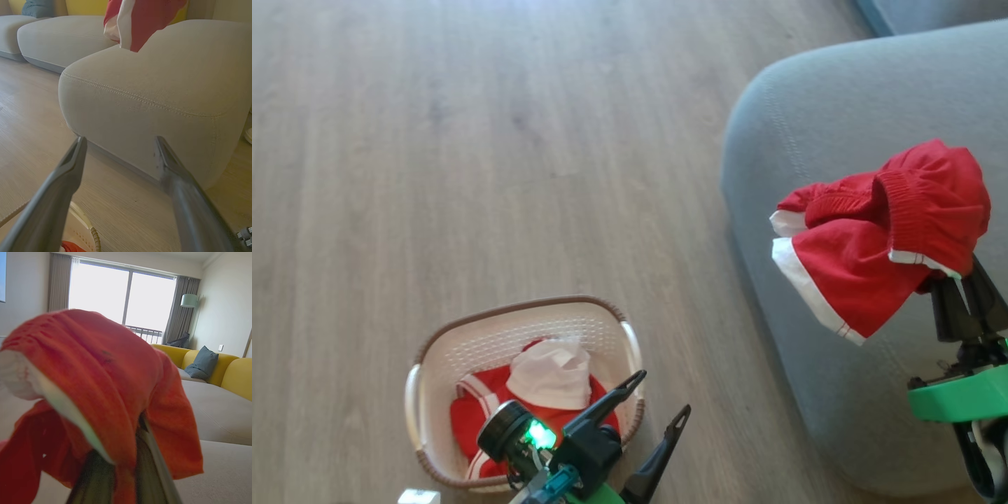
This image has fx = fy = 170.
How far apart, point to point, are the seat near x=249, y=475 and the spot at pixel x=226, y=319, in feet? Format: JSON
Answer:
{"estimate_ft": 7.7}
Which is nearer to us in this shot, the seat near x=249, y=475 or the spot at pixel x=99, y=300? Format: JSON
Answer:
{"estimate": "seat near x=249, y=475"}
I want to know how far the spot at pixel x=183, y=320 is from the spot at pixel x=195, y=338. (Unit: feet) Format: JSON
Answer:
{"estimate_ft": 2.0}
How much distance lies between the spot at pixel x=202, y=340 and the spot at pixel x=178, y=319, point to point, in feet? Format: JSON
Answer:
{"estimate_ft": 3.0}
